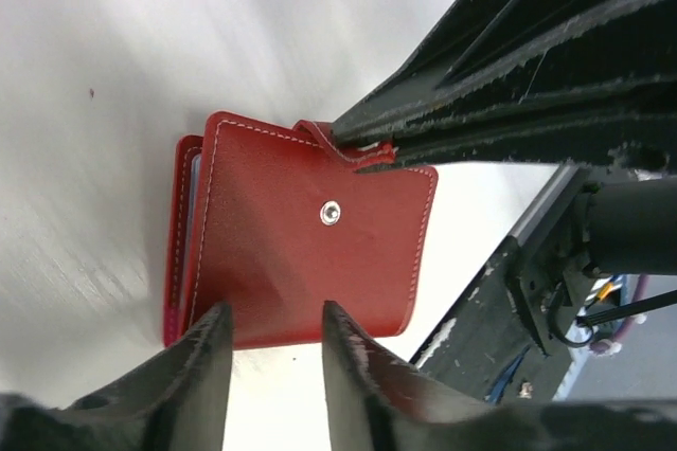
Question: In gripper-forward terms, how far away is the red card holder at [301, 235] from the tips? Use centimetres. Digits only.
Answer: 2.8

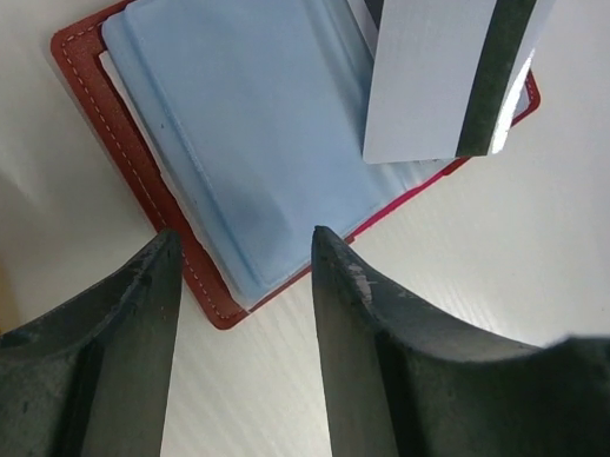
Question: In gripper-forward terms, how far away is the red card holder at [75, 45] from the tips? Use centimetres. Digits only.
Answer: 3.5

